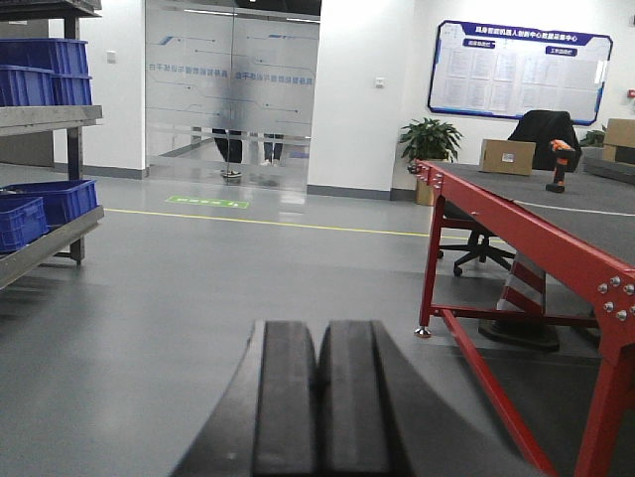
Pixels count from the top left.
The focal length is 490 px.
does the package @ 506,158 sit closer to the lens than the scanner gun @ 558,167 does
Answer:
no
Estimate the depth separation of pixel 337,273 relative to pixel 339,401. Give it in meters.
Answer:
Approximately 2.81 meters.
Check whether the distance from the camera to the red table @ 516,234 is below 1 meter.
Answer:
no
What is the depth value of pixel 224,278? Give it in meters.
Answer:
Looks like 2.68 meters.
